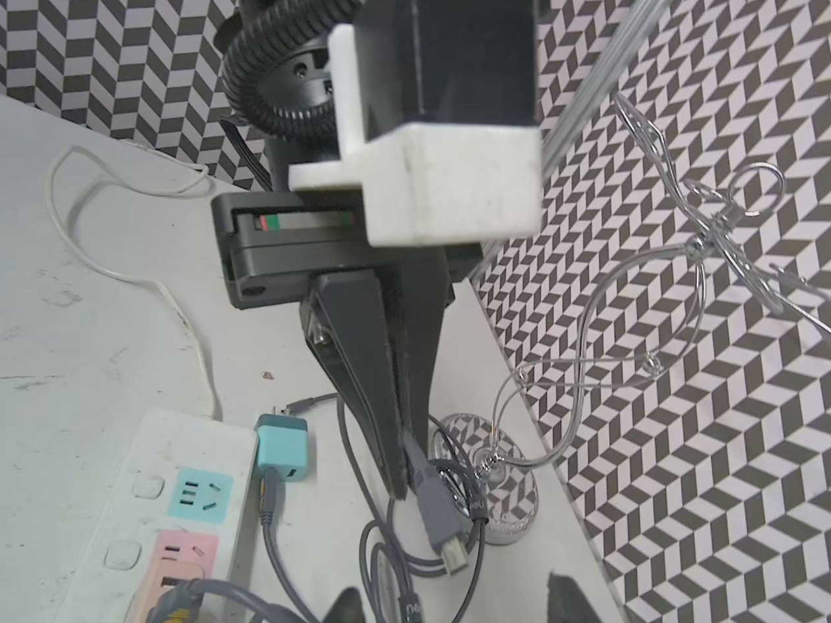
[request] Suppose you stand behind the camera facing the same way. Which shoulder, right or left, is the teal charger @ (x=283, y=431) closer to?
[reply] left
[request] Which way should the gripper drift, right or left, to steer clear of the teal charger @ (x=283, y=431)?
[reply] right
